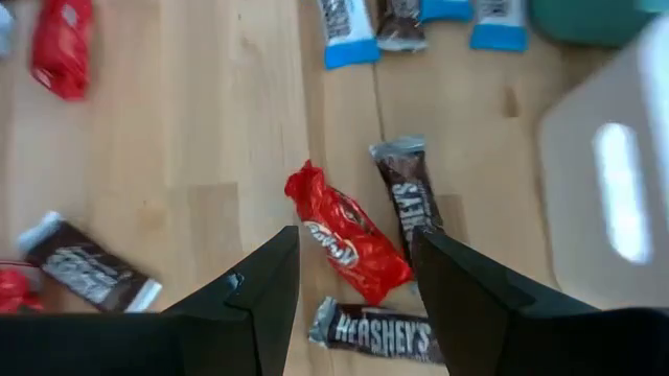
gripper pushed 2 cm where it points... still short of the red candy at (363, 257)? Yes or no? yes
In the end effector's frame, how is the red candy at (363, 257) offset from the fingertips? 0.5 cm right, 4.1 cm down, 5.7 cm forward
